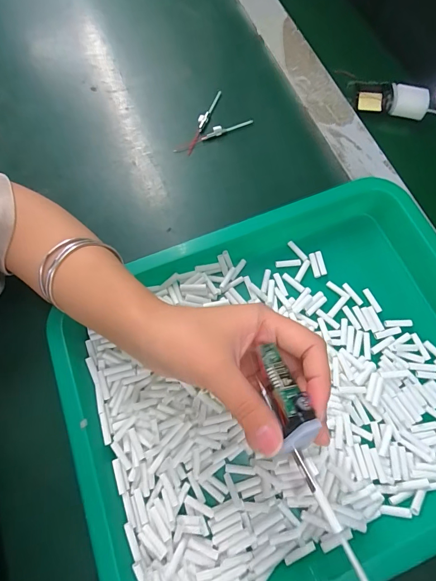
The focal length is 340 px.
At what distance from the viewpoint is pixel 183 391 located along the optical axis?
278mm

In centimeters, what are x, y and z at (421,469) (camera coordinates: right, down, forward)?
(14.9, 13.0, 26.2)

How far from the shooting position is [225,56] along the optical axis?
1.376 ft

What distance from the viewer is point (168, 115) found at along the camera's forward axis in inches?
14.51

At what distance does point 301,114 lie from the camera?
0.366 metres

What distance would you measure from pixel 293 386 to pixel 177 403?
116 millimetres

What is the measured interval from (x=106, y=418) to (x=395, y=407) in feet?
0.735

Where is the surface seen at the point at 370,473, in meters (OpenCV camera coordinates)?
(0.111, 0.132, 0.262)

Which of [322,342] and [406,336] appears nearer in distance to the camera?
[322,342]

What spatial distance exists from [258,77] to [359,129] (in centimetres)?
13.1

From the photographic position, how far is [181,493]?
26.2 centimetres

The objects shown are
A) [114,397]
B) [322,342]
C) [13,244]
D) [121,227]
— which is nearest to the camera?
[322,342]

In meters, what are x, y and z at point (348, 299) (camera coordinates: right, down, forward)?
(0.114, 0.007, 0.303)

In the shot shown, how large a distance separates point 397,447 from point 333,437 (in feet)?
0.162

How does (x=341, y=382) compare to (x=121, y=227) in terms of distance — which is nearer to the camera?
(x=341, y=382)

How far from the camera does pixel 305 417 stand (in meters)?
0.171

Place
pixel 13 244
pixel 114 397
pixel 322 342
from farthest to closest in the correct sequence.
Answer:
pixel 114 397 > pixel 13 244 > pixel 322 342

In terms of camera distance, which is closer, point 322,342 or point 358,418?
point 322,342

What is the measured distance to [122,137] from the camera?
0.362 meters

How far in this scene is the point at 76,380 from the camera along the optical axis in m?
0.271

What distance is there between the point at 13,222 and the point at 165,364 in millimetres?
159

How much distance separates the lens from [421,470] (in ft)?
0.858

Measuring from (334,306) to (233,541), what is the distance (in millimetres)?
191
